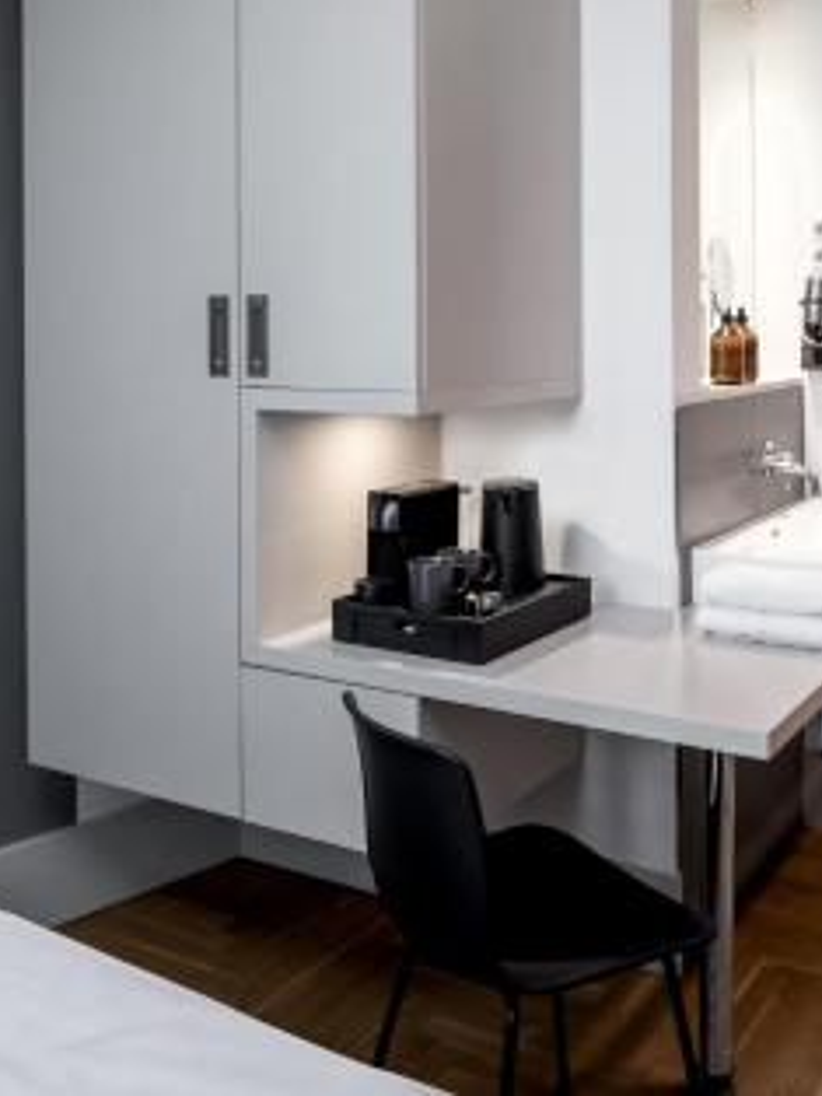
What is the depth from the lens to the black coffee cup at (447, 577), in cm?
223.6
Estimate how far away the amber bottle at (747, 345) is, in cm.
293.8
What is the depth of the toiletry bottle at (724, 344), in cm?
291.0
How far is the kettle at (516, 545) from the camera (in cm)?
243.1
